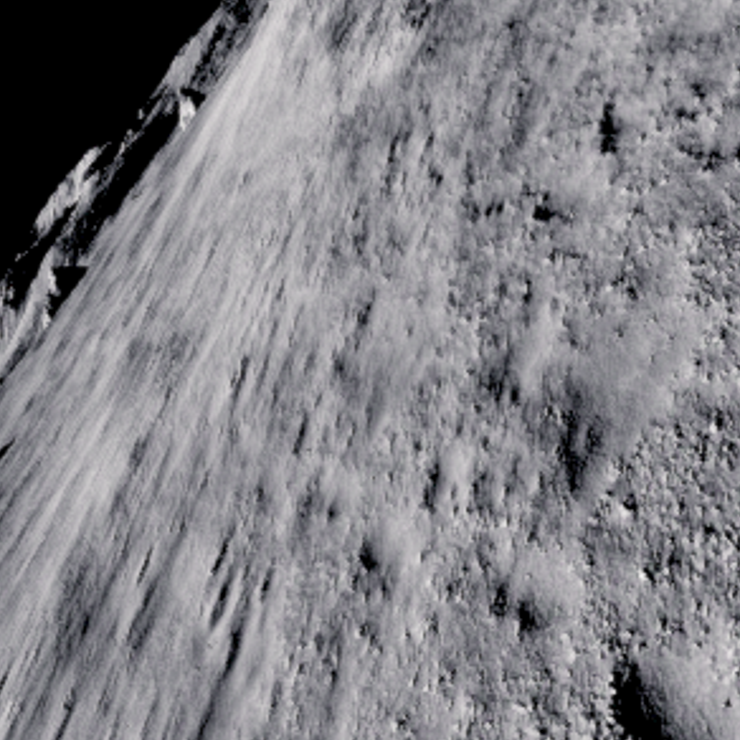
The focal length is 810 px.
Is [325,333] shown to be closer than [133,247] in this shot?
Yes

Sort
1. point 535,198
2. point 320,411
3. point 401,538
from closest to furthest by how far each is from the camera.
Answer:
point 401,538
point 535,198
point 320,411

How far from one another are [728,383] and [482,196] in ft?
19.6

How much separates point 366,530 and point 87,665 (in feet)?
28.5

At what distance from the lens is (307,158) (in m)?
22.0

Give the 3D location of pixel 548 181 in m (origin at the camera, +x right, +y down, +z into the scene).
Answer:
(2.06, -2.11, 9.18)

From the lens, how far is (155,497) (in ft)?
56.3

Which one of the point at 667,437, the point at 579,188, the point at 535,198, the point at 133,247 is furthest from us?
the point at 133,247

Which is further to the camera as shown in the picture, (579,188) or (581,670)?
(579,188)

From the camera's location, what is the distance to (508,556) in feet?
20.5

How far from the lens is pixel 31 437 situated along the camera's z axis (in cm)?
5376

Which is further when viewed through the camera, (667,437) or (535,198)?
(535,198)

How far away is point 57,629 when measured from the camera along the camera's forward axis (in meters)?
18.4

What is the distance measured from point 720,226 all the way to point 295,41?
114 ft

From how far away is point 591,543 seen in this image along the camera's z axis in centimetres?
551

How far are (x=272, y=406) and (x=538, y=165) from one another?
19.9ft

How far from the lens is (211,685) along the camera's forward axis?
32.4 feet

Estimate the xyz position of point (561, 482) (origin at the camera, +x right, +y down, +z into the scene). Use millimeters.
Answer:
(1511, 893, 6164)

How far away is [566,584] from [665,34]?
247 inches

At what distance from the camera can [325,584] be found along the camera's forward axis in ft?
28.6

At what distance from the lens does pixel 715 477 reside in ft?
15.9

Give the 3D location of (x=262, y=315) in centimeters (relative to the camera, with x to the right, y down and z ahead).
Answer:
(-202, -103, 1740)

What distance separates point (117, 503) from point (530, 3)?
46.0 feet
